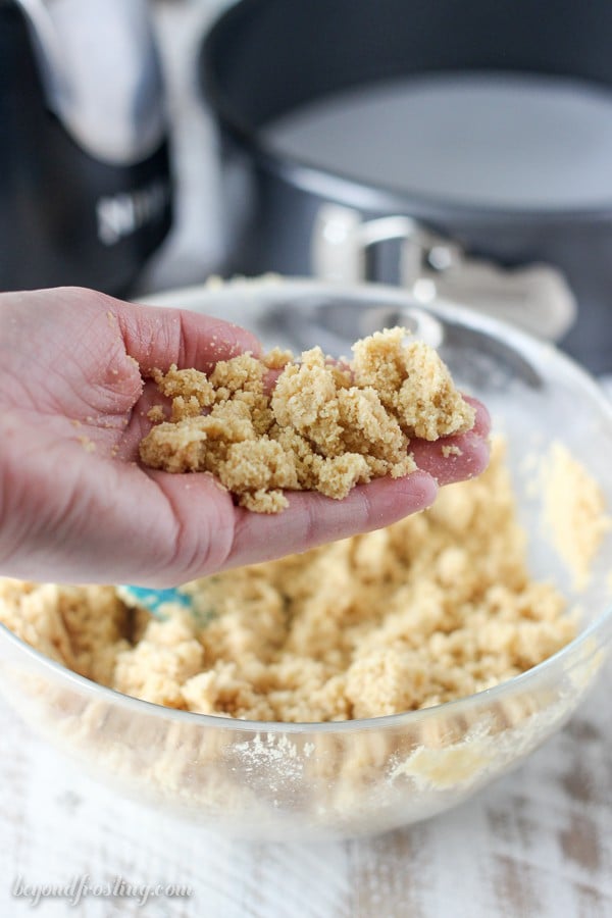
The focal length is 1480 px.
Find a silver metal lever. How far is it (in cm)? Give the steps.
Pixel: (442, 271)
Endpoints: (313, 228), (576, 312)
Size in the image = √((576 − 313)² + (312 − 228)²) = 276 px
Real size ≈ 10.0 cm
Depth = focal length × real size ÷ size in the image = 1480 × 10.0 ÷ 276 = 53.6 cm
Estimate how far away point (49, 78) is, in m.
0.516
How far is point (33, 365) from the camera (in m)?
0.365
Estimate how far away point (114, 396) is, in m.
0.384
